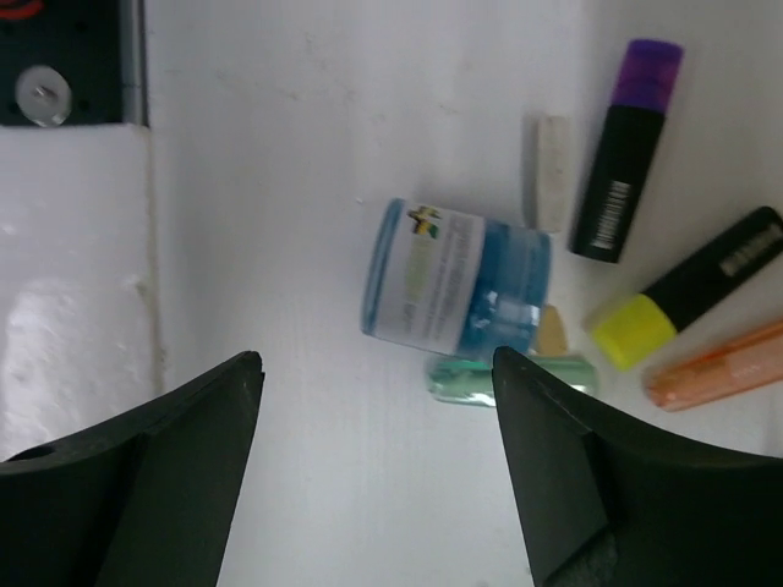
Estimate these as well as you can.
Question: Express, in the camera's frame, the shift needed to bring the blue jar at x=458, y=281 to the location of the white eraser at x=553, y=182: left/right, up/down, forward/back. No need to be exact.
Answer: Right 2 in, up 2 in, forward 1 in

Question: Does the blue jar have a width below 1 in? Reply YES or NO.
Answer: NO

Question: From what you can see, is the white eraser too wide to fit between fingers opened to 1 in? Reply YES or NO.
Answer: NO

